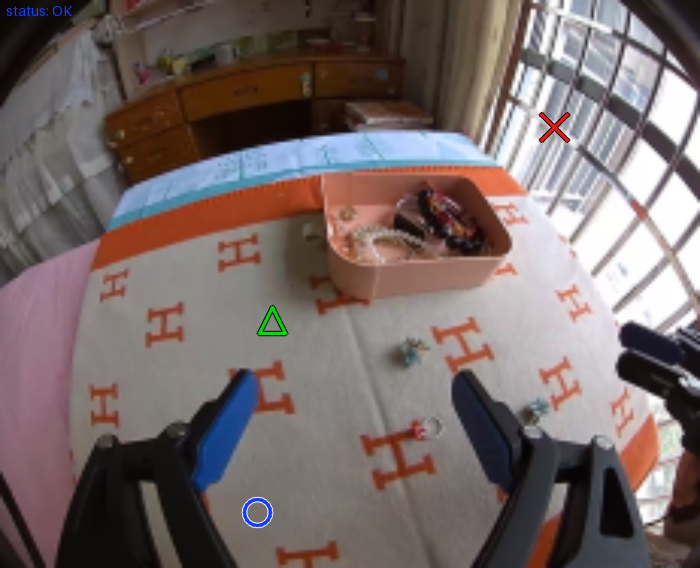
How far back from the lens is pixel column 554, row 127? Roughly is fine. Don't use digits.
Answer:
Fifty-four centimetres
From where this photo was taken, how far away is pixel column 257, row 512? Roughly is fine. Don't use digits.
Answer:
Fourteen centimetres
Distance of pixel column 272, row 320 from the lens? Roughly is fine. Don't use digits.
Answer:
Twenty-three centimetres
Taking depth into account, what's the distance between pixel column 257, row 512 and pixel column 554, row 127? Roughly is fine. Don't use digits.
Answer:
Ninety-eight centimetres
